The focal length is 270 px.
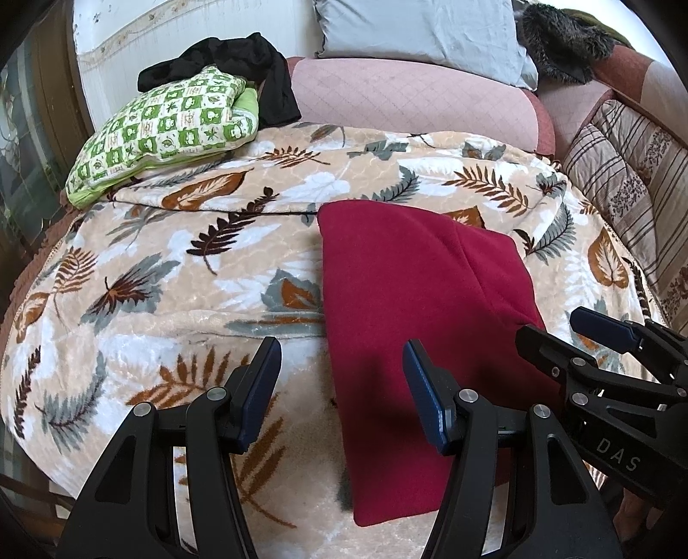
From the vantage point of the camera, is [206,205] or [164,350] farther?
[206,205]

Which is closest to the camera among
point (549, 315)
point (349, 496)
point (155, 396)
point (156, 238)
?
point (349, 496)

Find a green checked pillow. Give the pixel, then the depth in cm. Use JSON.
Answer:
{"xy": [167, 133], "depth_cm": 36.9}

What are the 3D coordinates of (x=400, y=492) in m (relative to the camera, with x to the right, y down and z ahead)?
(0.032, 0.113, 0.106)

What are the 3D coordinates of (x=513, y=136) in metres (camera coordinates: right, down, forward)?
(0.423, -0.356, 0.475)

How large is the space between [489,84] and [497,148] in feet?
0.651

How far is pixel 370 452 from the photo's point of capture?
0.131m

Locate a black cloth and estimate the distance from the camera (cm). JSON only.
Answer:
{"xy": [241, 64], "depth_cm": 43.4}

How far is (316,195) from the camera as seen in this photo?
379 mm

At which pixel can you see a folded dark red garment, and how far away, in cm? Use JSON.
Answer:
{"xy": [413, 309], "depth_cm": 18.0}

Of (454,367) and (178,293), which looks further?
(178,293)

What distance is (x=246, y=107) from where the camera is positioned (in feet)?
1.506

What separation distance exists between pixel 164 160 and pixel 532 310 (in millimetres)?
624

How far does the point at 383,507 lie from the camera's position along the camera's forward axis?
105mm

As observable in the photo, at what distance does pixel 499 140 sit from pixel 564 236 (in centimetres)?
30.5

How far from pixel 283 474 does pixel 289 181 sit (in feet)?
1.309

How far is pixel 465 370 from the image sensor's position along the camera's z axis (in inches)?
6.07

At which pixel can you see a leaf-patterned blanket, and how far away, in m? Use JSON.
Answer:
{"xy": [180, 267], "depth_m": 0.285}

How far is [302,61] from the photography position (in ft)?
1.631

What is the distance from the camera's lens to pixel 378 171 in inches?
16.36

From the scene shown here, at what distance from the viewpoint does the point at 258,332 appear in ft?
0.732
